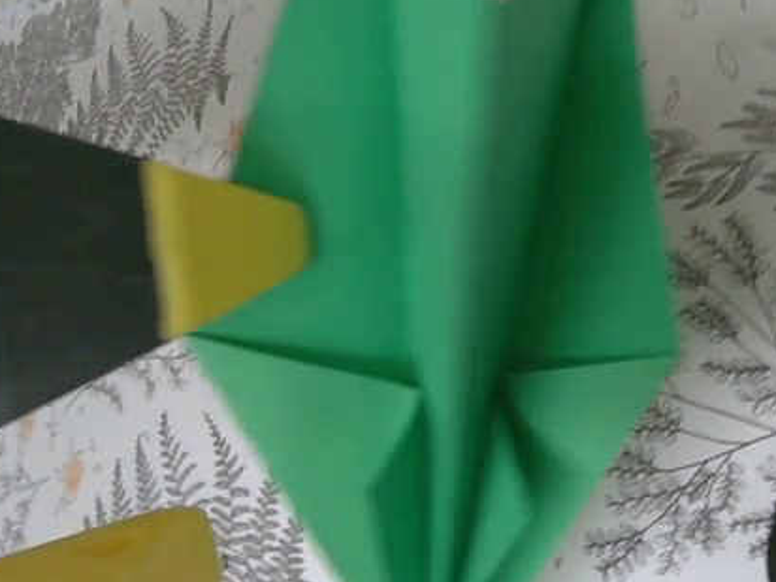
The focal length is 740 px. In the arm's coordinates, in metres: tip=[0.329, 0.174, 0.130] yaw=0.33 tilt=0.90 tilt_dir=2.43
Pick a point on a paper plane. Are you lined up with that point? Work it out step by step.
Paper plane: at (466, 294)
Spot straight below the gripper: (745, 506)
Offset right in the picture ≈ -0.022 m
Offset up in the picture ≈ 0.040 m
Picture right, in the arm's axes = (cos(yaw), sin(yaw)) = (cos(0.33), sin(0.33)) = (0.946, 0.324)
Picture up, in the arm's axes = (-sin(yaw), cos(yaw)) = (-0.324, 0.946)
Move = offset right * picture right + offset up * picture up = -0.022 * (0.946, 0.324) + 0.040 * (-0.324, 0.946) = (-0.034, 0.031) m
New position = tip + move = (0.329, 0.174) + (-0.034, 0.031) = (0.295, 0.205) m
Distance to move = sqrt((-0.034)^2 + 0.031^2) = 0.046 m
Lined up (within 0.02 m)? 0.046 >= 0.02, so no
